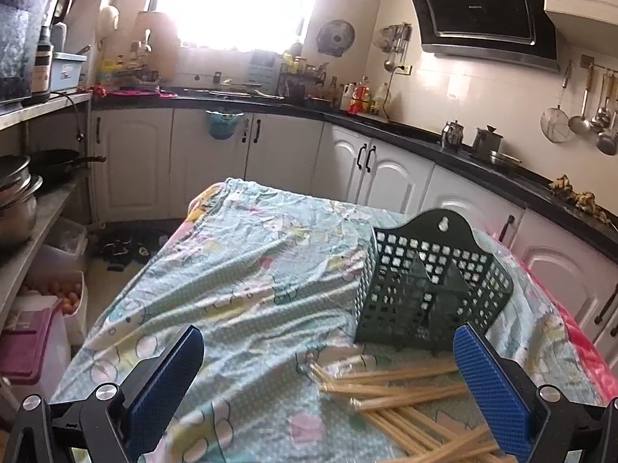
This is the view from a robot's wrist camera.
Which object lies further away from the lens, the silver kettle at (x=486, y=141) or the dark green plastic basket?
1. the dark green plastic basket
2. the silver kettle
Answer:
2
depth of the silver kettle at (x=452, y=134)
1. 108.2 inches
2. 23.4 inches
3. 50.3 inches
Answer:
3
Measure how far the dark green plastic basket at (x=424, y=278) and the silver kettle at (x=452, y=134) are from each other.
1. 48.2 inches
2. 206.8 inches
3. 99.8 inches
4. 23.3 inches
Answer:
1
